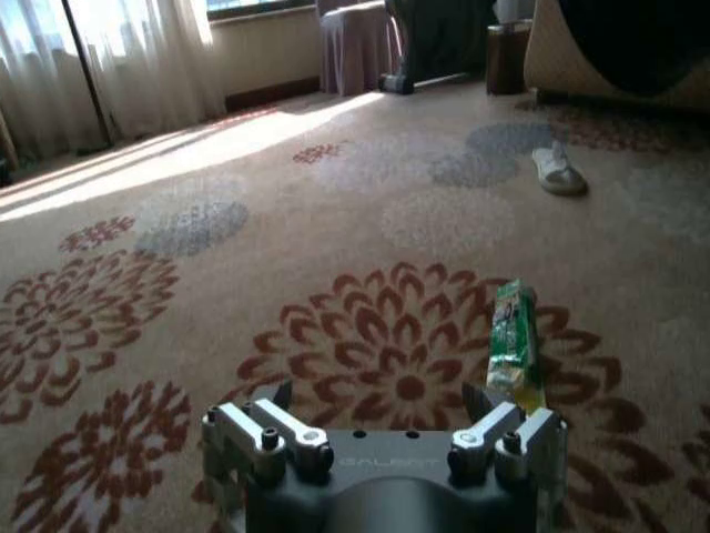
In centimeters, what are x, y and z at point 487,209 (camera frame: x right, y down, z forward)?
(32.1, -11.3, 90.3)

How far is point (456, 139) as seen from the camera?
140.2cm

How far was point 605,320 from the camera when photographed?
21.94 inches

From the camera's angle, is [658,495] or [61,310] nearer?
[658,495]

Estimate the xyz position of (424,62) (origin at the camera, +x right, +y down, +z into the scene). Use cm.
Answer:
(43.8, -104.3, 242.3)

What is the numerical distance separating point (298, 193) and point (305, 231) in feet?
0.85

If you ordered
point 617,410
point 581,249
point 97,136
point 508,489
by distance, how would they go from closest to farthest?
point 508,489
point 617,410
point 581,249
point 97,136

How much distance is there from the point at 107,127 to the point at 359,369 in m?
2.65

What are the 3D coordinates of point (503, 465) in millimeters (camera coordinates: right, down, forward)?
(47, 48, 117)

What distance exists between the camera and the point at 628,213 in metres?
0.79

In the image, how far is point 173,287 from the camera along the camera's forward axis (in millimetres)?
825

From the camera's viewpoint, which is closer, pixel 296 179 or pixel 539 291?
pixel 539 291

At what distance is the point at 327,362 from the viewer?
56.8 centimetres

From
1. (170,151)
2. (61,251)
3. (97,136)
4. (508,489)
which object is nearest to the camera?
(508,489)

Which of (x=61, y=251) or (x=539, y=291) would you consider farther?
(x=61, y=251)

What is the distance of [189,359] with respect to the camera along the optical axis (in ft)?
2.05

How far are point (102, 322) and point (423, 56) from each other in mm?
2239

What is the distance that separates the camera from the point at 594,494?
0.37 m

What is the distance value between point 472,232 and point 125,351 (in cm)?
73.0

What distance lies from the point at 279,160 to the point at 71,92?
73.97 inches

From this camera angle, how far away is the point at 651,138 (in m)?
1.13

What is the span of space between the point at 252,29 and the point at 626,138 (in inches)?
100.82

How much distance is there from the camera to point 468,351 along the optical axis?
547 mm
